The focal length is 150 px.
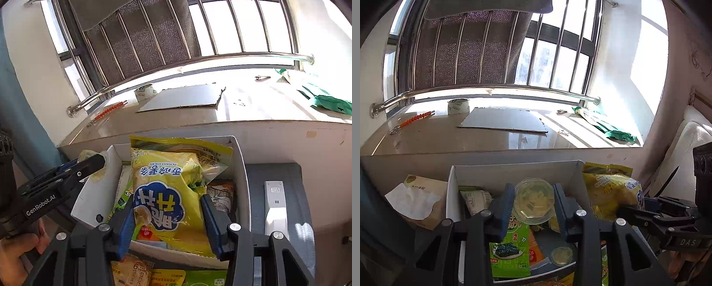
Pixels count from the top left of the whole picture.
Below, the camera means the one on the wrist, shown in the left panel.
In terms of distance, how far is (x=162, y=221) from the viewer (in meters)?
0.10

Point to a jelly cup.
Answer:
[90, 154]

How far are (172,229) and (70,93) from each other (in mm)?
888

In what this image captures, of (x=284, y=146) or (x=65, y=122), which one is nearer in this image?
(x=284, y=146)

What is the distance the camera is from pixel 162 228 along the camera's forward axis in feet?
0.32

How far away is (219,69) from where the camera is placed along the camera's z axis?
0.72m

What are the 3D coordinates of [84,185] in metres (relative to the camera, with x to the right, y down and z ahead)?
(-0.187, 0.083, 0.259)

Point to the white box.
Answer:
(241, 177)

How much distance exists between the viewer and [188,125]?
33.5 centimetres

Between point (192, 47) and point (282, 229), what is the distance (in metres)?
0.73

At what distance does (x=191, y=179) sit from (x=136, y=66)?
0.78m

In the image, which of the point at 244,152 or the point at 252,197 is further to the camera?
the point at 244,152

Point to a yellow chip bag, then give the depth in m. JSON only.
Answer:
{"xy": [169, 186], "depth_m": 0.095}

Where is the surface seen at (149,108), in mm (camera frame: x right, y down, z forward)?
(-87, -118, 497)

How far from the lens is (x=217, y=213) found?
0.09m

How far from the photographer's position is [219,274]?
0.16 meters

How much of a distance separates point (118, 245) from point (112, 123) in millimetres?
499

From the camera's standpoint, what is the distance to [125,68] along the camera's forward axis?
733mm

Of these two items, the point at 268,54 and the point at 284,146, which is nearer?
the point at 284,146

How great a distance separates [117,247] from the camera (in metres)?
0.06
